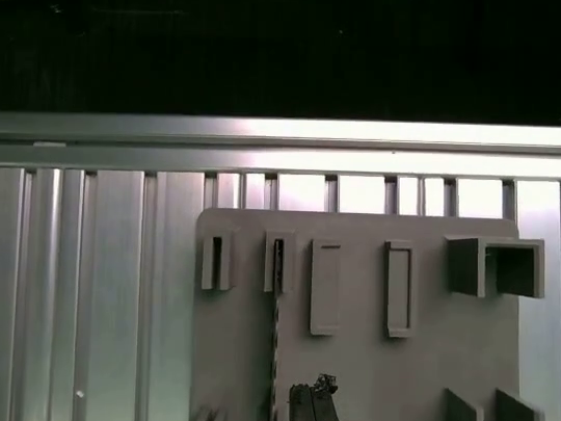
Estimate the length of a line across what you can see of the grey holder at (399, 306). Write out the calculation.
Physical span: about 20.8 cm
Edge pixels: (193, 332), (518, 344)
Span in pixels = sqrt((518 - 193)^2 + (344 - 332)^2) = 325 px
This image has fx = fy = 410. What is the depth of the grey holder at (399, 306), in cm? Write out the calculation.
Depth = focal length * physical span / span in pixels = 410 * 20.8 / 325 = 26.2 cm
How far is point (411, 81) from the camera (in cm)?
110.1
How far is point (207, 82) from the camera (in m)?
1.083
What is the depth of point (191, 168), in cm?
27.0
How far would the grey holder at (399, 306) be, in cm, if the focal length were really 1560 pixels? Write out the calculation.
Depth = focal length * physical span / span in pixels = 1560 * 20.8 / 325 = 99.8 cm
